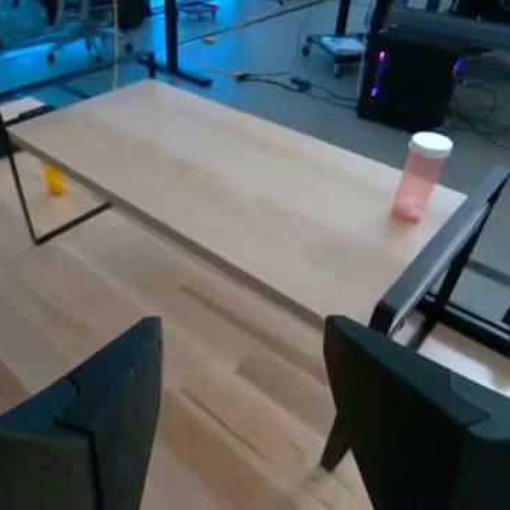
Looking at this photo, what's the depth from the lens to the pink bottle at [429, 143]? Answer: 12 inches
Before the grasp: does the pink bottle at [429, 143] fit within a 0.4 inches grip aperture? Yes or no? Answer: no
